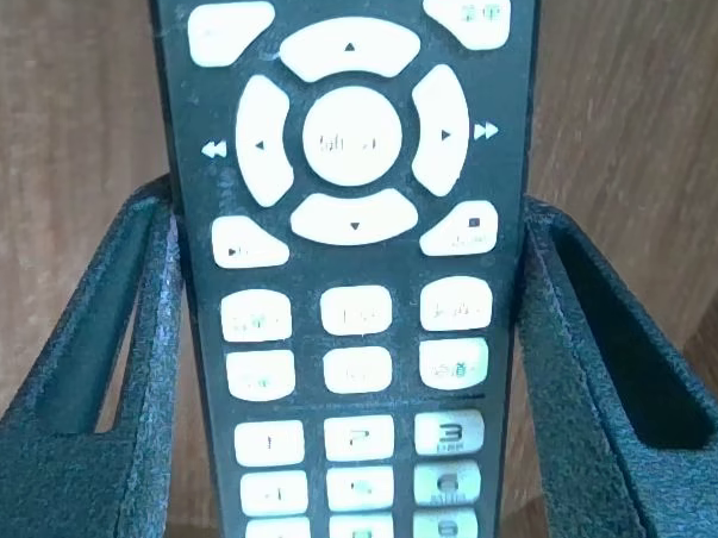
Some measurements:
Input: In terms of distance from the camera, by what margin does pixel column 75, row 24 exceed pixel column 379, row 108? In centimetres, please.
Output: ~6.6 cm
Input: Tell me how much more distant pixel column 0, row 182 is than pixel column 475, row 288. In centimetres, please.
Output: ~7.6 cm
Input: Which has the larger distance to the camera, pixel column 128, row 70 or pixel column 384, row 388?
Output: pixel column 128, row 70
